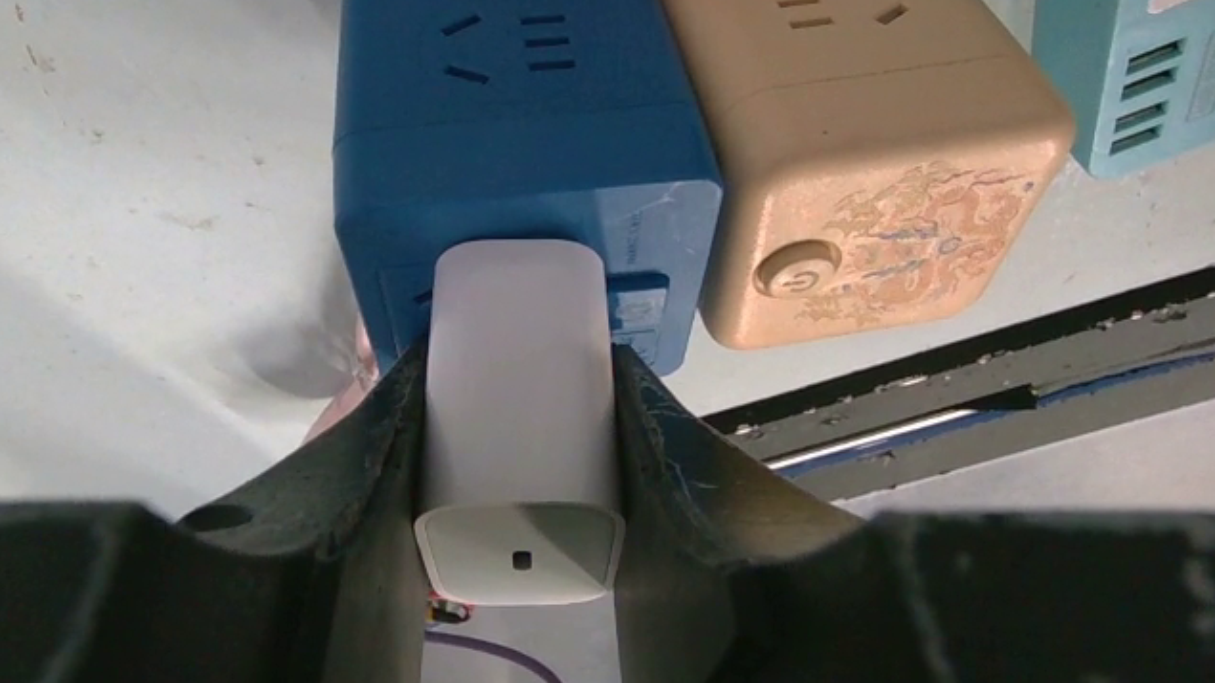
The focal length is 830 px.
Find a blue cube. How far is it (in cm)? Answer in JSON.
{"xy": [517, 115], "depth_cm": 12.5}
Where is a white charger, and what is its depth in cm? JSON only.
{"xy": [517, 527], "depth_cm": 10.9}
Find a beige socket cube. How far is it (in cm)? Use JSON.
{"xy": [888, 119], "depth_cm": 12.4}
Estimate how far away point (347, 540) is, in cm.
7.6
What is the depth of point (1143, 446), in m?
0.487
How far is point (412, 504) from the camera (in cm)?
11.2
